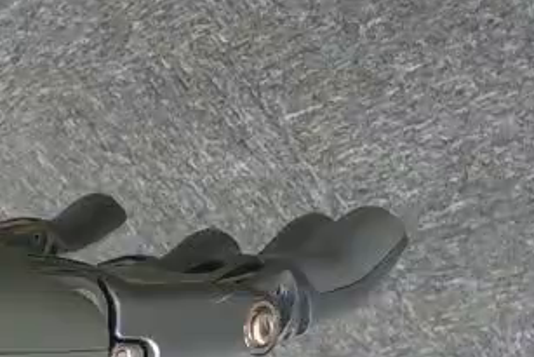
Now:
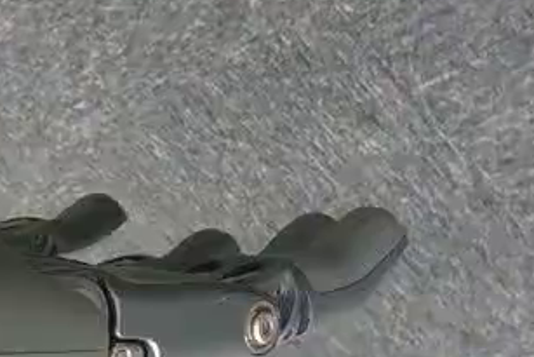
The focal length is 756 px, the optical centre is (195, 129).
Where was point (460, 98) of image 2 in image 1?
[321, 130]
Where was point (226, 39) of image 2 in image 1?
[110, 57]
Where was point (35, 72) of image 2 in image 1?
out of view
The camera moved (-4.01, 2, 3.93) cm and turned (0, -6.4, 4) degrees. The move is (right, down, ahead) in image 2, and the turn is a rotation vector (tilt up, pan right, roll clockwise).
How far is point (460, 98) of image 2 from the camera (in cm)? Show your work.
Match in image 1: (321, 130)
Lens distortion: small
Corrected for the turn = (321, 130) rotated by (0, 6.4, -4) degrees = (409, 118)
Disparity in x = 409 - 460 = -51 px
Pixels from centre = 409 - 195 = 214 px
Depth = (focal length * move right - pixels from centre * move ahead) / disparity = (756 * (-4.01) - 214 * 3.93) / (-51) = (-3031.56 - 841.02) / (-51) = -3872.58 / (-51) = 75.9 cm
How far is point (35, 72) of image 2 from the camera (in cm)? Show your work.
Match in image 1: out of view, so can't triangulate
Depth by eye ~ 96.1 cm
